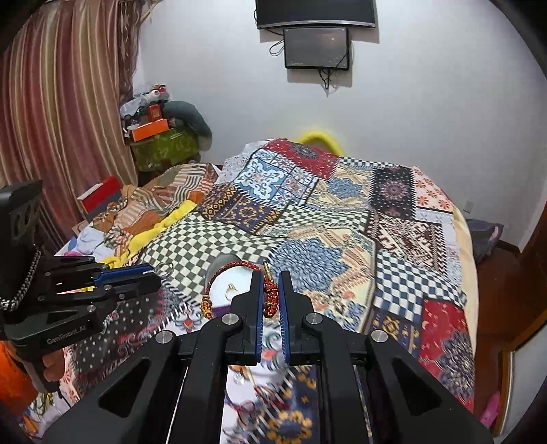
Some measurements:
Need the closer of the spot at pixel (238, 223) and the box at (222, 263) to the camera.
box at (222, 263)
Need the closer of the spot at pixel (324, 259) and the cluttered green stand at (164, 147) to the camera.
spot at pixel (324, 259)
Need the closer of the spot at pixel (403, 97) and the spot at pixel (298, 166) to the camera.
spot at pixel (298, 166)
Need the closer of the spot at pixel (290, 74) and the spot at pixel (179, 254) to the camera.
spot at pixel (179, 254)
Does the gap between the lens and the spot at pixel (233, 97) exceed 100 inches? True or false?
False
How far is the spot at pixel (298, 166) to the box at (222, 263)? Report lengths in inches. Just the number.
17.5
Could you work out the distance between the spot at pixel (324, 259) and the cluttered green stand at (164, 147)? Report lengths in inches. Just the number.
59.8
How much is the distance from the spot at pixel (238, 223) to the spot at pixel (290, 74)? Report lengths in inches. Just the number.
46.6
